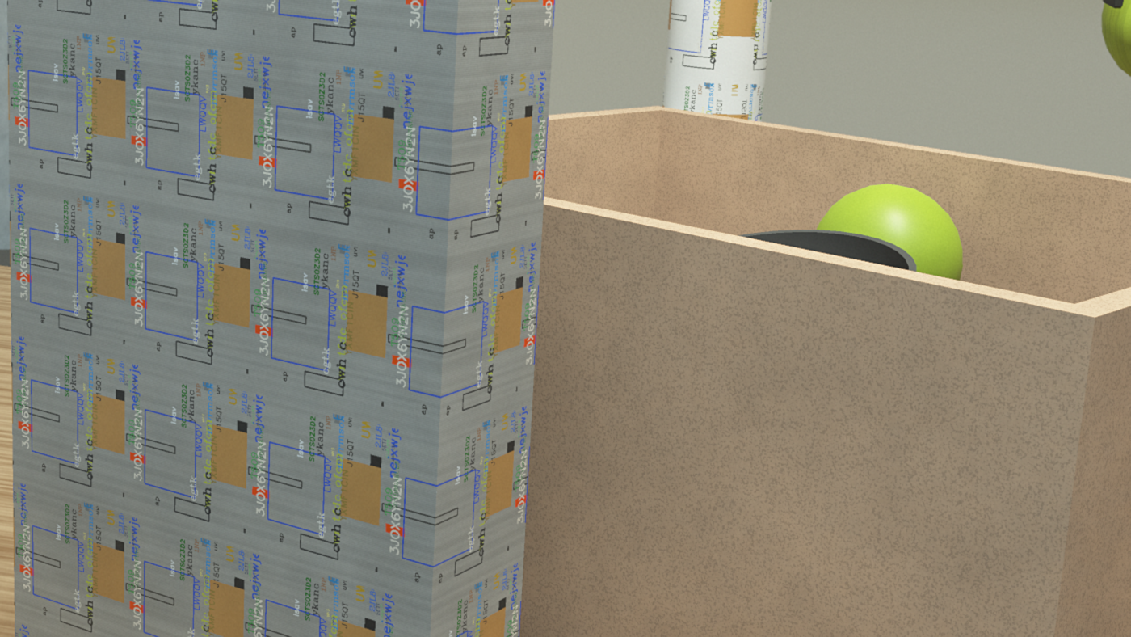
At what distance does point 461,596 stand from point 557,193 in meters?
0.372

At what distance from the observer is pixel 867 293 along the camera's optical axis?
0.606 m

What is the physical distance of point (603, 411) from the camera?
0.688 metres

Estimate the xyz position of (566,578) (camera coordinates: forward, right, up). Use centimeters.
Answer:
(71.2, 0.0, -10.1)

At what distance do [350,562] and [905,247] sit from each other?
334 millimetres

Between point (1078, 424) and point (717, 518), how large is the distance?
0.147 metres

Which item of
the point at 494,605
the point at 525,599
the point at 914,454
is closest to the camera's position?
the point at 914,454

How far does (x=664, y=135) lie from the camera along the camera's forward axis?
3.321 ft

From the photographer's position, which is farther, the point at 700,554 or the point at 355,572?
the point at 700,554

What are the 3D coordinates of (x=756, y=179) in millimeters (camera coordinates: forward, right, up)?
(976, 102, 74)

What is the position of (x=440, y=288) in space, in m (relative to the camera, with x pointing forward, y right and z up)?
(0.583, -0.040, 0.009)

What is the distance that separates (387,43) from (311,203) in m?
0.062

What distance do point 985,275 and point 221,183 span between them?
0.423 m

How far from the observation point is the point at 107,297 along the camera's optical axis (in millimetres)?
661

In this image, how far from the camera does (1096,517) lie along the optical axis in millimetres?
587

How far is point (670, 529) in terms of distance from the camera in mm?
675

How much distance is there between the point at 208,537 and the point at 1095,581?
306mm

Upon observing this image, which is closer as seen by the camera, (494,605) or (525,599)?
(494,605)

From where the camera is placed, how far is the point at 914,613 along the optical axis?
2.006ft

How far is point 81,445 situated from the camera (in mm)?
681

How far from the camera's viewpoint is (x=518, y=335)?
2.051ft

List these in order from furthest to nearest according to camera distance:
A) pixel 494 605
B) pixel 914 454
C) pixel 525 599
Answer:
pixel 525 599
pixel 494 605
pixel 914 454

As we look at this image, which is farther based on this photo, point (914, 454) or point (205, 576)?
point (205, 576)
